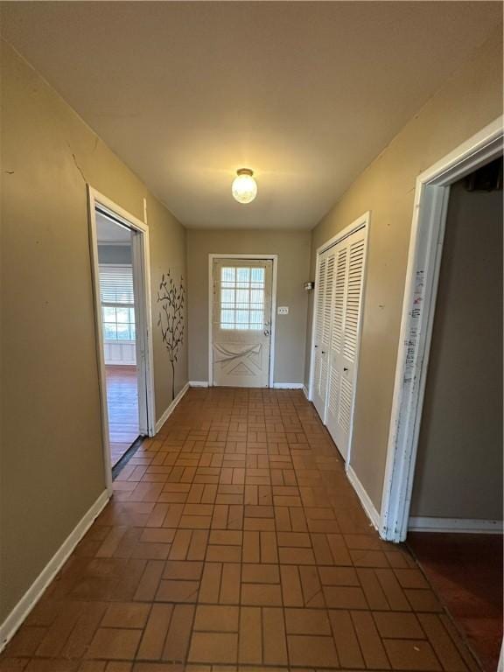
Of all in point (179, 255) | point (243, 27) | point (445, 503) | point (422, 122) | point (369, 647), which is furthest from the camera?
point (179, 255)

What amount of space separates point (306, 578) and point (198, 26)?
96.9 inches

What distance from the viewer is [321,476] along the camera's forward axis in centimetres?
228

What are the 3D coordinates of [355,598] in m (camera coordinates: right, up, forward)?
(0.51, -1.28, 1.36)

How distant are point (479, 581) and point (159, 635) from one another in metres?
1.61

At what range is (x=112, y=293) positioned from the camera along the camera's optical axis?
5379mm

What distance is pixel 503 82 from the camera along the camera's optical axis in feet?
3.14

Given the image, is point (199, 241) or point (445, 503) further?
point (199, 241)

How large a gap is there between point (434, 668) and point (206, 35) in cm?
260

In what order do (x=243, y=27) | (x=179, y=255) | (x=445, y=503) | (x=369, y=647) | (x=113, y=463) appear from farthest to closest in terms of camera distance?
(x=179, y=255) → (x=113, y=463) → (x=445, y=503) → (x=369, y=647) → (x=243, y=27)

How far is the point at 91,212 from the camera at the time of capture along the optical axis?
5.51 feet

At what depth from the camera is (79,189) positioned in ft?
5.15

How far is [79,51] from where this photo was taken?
1.11m

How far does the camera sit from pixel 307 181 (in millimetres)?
2334

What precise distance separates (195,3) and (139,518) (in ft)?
8.27

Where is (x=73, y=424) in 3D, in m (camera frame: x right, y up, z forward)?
(-1.02, -0.51, 1.58)

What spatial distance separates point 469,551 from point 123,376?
15.6 feet

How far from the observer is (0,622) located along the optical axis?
1138mm

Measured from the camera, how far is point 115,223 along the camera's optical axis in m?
2.21

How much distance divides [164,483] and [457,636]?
1.84 metres

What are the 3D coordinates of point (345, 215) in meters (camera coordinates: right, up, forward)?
(0.86, 1.12, 2.57)

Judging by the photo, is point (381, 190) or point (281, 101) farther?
point (381, 190)

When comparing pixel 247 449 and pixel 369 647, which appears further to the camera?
pixel 247 449
